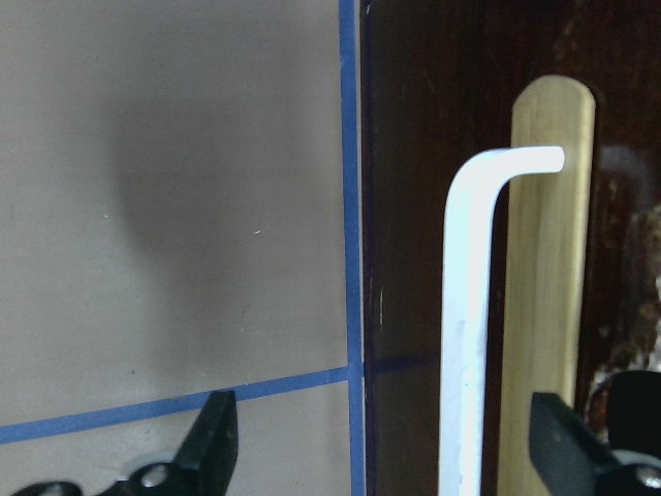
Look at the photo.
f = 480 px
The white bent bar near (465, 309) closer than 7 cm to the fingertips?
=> yes
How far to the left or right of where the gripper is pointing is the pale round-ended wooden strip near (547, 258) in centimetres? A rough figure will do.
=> right 5
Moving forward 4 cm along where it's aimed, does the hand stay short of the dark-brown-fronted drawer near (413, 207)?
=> yes
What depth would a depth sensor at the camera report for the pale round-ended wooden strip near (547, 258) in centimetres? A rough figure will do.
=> 14
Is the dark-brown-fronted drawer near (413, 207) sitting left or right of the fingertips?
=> right
